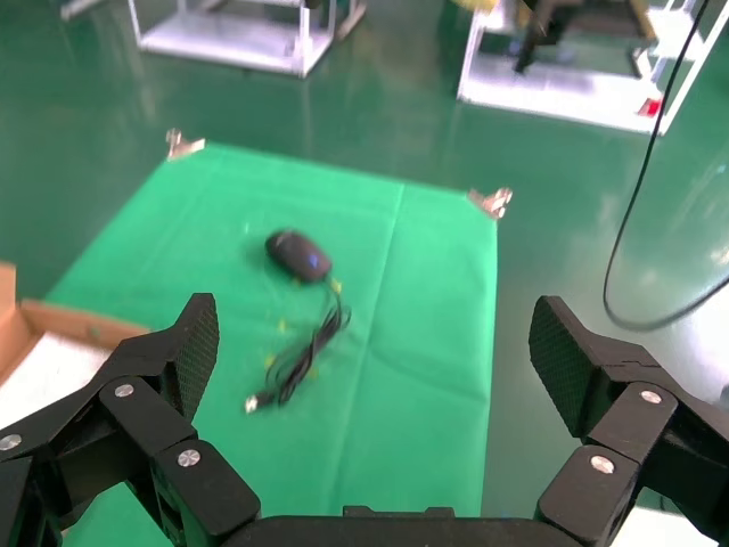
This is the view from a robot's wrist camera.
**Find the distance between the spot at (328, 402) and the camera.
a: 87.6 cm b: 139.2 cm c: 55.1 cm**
c

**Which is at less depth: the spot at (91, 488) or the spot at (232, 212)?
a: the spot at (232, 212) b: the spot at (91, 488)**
b

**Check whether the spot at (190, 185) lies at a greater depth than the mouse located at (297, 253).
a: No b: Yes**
b

